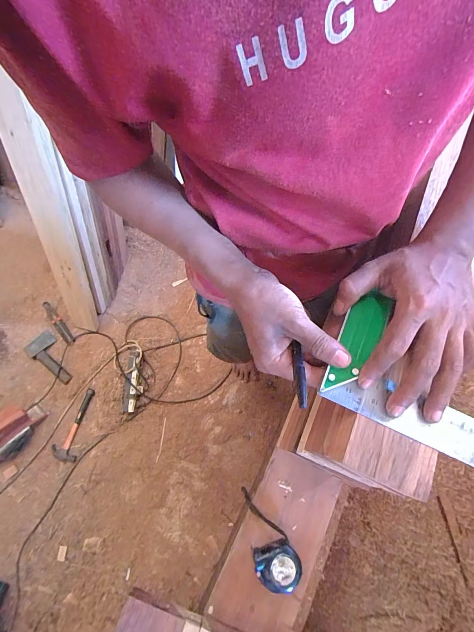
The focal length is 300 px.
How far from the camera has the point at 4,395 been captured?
1274mm

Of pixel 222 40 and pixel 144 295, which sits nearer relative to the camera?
pixel 222 40

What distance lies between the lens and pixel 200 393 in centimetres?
126.9

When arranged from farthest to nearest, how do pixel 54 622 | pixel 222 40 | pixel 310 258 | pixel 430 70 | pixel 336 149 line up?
pixel 54 622, pixel 310 258, pixel 336 149, pixel 430 70, pixel 222 40

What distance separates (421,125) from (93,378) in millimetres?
1368

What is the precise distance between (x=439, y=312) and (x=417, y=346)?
3.5cm

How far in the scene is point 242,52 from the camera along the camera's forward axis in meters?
0.154

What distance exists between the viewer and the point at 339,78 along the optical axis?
0.545 ft

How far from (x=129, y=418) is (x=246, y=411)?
471 mm

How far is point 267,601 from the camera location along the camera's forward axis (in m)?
0.463

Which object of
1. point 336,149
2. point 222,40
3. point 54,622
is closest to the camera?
point 222,40

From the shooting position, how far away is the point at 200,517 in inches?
44.39

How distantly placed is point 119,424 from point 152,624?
87.7 centimetres

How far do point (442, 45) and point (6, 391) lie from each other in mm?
1621

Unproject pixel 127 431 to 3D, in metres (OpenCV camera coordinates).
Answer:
(-0.438, 0.462, 1.213)

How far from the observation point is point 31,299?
4.744 feet

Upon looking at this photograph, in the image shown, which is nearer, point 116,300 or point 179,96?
point 179,96

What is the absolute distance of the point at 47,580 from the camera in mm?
1057

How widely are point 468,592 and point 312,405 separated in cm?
77.5

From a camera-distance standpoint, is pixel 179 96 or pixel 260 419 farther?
pixel 260 419

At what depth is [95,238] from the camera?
1.151 m

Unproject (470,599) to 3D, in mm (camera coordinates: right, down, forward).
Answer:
(563, 684, 733)

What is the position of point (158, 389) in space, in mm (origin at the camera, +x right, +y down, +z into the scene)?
(-327, 305, 1268)
